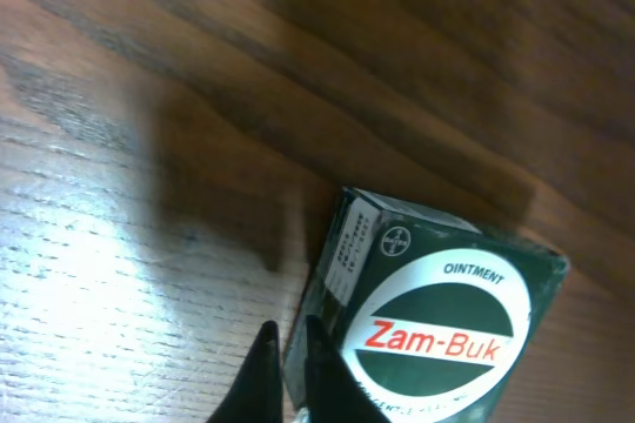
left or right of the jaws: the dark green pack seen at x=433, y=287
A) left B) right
B)
